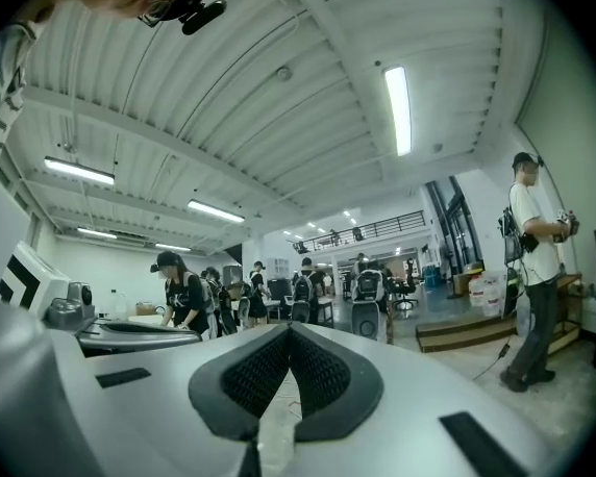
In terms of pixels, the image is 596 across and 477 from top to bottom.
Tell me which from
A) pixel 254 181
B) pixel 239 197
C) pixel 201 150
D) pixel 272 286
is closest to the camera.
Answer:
pixel 201 150

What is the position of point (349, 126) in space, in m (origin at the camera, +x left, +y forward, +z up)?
(-0.629, 1.642, 1.338)

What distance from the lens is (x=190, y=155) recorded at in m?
1.506

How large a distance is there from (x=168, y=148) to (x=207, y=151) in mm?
496

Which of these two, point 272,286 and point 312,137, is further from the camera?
point 272,286

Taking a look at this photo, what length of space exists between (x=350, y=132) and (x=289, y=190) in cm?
143.8

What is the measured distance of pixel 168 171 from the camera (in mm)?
1802

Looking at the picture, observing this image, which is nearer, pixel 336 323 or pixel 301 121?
pixel 301 121

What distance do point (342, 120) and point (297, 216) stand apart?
224.7cm

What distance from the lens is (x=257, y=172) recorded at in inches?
89.32

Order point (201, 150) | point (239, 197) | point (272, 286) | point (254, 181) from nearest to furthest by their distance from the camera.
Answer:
point (201, 150) < point (254, 181) < point (239, 197) < point (272, 286)

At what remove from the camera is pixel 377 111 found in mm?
1414

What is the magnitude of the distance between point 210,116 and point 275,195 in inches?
66.40

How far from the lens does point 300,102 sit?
1314 mm

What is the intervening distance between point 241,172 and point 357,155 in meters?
1.733

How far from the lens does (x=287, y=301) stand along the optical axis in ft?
11.559

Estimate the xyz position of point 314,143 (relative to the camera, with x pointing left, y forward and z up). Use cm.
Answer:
(-21.8, 186.3, 122.3)

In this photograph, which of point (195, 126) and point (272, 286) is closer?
point (195, 126)

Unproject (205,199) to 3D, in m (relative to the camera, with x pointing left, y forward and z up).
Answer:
(1.753, 2.696, 0.767)

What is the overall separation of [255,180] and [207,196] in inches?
40.16

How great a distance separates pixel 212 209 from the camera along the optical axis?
8.264 feet

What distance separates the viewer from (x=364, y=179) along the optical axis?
2723 millimetres

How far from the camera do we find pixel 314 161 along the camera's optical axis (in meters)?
2.206
